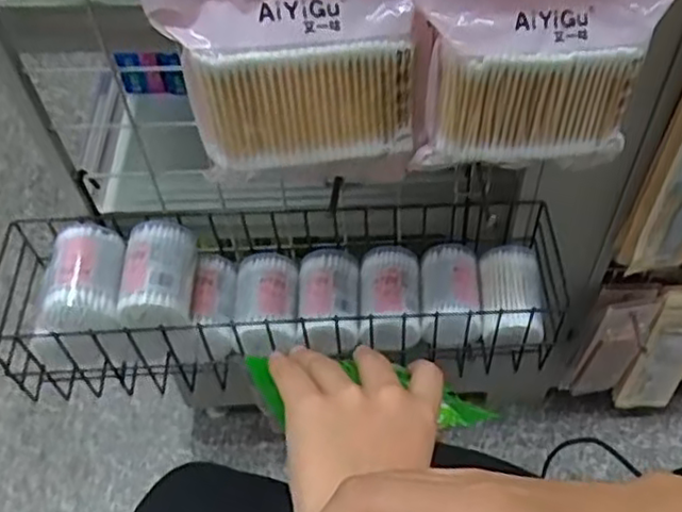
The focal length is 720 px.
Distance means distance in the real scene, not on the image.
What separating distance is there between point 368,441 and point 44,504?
67.2 centimetres

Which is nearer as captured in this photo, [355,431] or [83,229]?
[355,431]

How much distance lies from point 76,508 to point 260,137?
2.053 ft

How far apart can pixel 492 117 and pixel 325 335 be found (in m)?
0.277

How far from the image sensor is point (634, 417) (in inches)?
34.62

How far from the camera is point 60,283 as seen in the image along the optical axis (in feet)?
1.938

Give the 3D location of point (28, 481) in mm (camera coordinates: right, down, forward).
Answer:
(-355, 261, 881)

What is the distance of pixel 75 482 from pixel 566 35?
762mm

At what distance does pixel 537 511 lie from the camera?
0.790 ft

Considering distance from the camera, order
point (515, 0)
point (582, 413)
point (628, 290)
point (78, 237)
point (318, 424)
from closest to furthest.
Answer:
point (318, 424)
point (515, 0)
point (78, 237)
point (628, 290)
point (582, 413)

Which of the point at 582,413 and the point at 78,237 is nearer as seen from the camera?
the point at 78,237

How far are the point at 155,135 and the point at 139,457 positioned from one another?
472 millimetres

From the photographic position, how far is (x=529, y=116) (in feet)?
1.343

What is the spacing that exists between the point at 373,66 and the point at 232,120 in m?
0.082

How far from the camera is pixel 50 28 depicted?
1.695ft

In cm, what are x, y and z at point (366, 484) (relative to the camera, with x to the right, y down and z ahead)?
(0.9, 7.7, 24.1)

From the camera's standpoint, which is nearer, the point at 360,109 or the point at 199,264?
the point at 360,109

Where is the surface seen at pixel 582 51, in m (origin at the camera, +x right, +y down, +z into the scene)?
(0.130, -0.110, 0.377)

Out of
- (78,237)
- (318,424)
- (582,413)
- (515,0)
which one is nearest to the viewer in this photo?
(318,424)

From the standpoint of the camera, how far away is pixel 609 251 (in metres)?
0.664

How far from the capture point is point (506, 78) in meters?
0.386

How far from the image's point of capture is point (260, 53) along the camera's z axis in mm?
381

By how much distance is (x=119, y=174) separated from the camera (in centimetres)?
61.5
